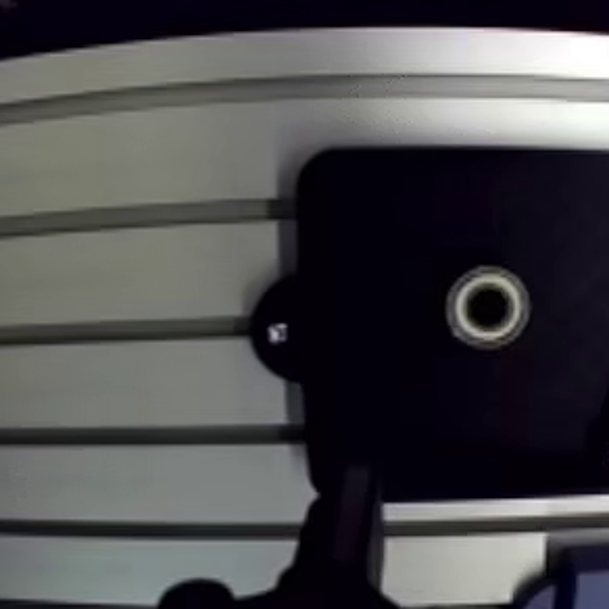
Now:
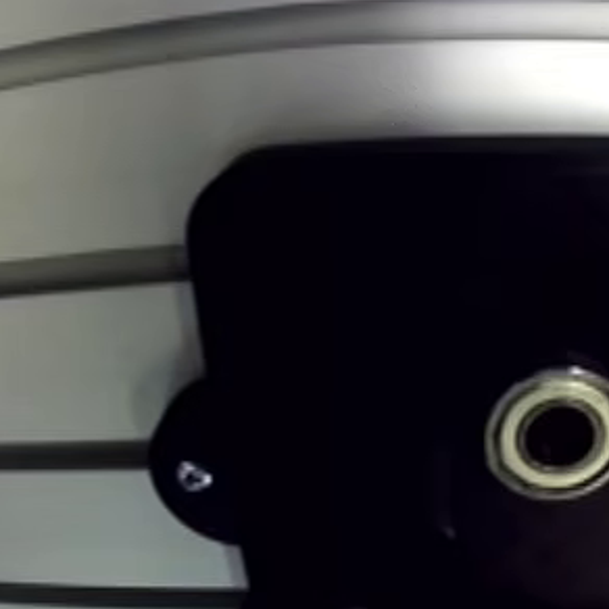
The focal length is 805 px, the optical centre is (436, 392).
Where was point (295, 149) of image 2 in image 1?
[350, 148]
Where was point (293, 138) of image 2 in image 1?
[347, 144]
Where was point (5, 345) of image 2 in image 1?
[162, 256]
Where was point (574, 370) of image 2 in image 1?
[497, 267]
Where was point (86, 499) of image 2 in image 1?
[198, 360]
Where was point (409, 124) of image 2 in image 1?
[409, 139]
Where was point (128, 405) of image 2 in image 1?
[238, 294]
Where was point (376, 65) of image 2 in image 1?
[393, 108]
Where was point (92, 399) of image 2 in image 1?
[214, 291]
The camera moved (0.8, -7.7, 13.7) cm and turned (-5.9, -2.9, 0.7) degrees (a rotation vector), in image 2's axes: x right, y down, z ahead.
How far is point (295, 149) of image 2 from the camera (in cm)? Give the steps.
Same point in image 1: (350, 148)
Lens distortion: too large to triangulate
Depth by eye ≈ 15.4 cm
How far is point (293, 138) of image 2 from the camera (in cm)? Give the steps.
Same point in image 1: (347, 144)
Lens distortion: too large to triangulate
Depth by eye ≈ 16.0 cm
